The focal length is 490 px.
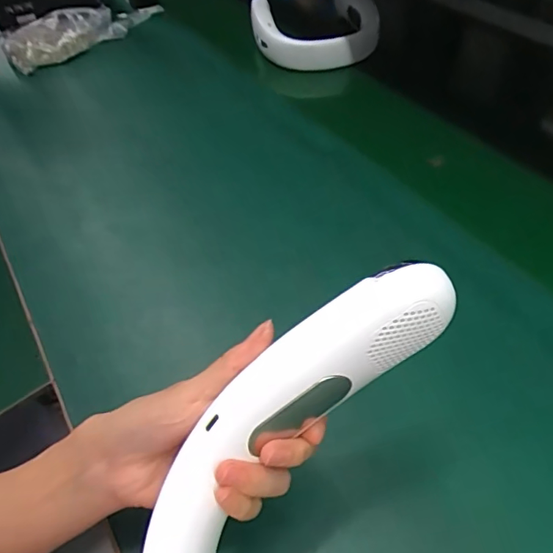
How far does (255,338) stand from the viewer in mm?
247

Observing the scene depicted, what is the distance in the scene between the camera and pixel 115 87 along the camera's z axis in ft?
2.253

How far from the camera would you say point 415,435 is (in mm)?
334

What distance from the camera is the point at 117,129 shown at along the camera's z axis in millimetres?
625

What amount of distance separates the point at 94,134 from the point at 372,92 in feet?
1.264

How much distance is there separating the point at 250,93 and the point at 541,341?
0.450m

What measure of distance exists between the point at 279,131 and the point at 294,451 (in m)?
0.422

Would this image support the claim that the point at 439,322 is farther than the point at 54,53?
No

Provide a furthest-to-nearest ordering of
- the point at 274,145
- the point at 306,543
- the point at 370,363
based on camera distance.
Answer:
the point at 274,145, the point at 306,543, the point at 370,363

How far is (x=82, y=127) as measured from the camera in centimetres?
63.5

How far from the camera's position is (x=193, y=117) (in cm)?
61.2

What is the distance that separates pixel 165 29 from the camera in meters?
0.792

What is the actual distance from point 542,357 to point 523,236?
0.165 meters

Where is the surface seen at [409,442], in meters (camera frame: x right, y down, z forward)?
(0.092, 0.114, 0.333)

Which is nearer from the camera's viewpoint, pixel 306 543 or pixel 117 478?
pixel 117 478

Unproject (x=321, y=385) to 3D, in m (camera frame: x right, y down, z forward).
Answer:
(0.022, 0.053, 0.237)

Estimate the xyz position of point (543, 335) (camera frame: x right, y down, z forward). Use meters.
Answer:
(0.217, 0.048, 0.391)

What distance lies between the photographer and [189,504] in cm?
22.6

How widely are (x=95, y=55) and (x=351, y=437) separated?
27.39 inches

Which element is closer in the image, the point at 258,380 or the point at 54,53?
the point at 258,380

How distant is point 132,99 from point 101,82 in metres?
0.080

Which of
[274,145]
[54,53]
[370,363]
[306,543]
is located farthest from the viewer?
[54,53]

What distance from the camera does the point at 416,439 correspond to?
0.333 metres
